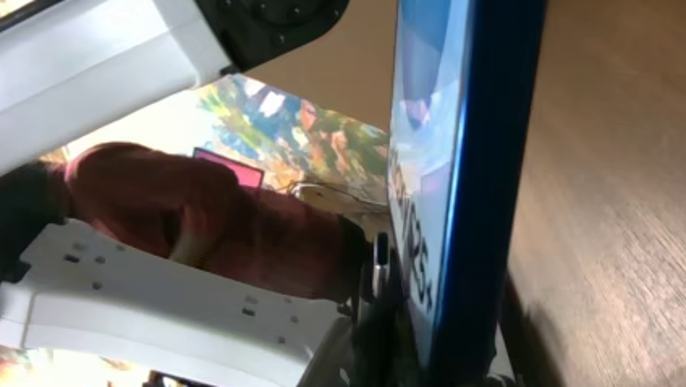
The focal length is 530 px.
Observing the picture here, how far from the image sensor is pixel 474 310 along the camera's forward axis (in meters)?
0.06

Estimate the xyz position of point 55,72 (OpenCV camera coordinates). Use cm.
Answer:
(-12.9, -5.5, 24.4)

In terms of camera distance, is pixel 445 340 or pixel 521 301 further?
pixel 521 301

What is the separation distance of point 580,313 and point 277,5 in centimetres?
31.9

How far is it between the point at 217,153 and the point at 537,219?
2470 mm

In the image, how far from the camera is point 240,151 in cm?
279.8

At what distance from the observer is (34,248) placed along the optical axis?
0.31m

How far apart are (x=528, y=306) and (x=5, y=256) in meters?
0.38

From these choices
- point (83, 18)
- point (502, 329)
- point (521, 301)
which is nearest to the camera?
point (83, 18)

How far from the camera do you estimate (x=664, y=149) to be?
0.35 meters

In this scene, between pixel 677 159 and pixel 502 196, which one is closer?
pixel 502 196

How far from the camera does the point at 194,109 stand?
8.795 ft

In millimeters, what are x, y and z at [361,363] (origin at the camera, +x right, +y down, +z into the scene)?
(3, 24, 77)

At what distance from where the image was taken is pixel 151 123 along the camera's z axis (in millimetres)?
2711

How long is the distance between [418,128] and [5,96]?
0.24 m

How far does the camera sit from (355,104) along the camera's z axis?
2.781 ft

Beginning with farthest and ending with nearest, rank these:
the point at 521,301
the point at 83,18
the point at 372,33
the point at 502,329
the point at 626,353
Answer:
the point at 372,33
the point at 521,301
the point at 502,329
the point at 626,353
the point at 83,18

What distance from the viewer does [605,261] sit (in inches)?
14.87

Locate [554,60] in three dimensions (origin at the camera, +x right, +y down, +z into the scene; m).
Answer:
(0.230, -0.144, 0.545)

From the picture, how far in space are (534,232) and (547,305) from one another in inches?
3.04

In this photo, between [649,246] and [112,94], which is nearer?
[112,94]

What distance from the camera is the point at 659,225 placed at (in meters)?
0.34

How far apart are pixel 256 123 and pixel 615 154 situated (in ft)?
8.01
